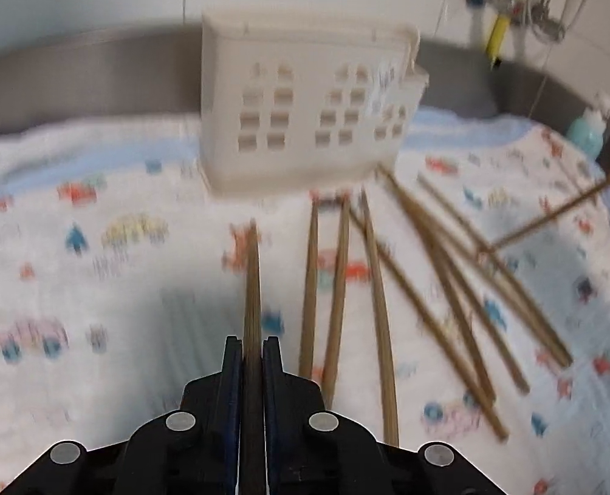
1. Give me the range from the camera to point [318, 97]. (in inches)
10.2 inches or so.
2. Estimate, in the real 3D scene, the distance from point [318, 97] to point [432, 84]. (in inches)
Around 11.5 inches, point to point.
3. distance camera point [359, 56]
(in inches)
Its depth is about 9.6 inches.
4. How far away does point [482, 205] sit from the point where this was shot? (in inches)
Maybe 14.6 inches.
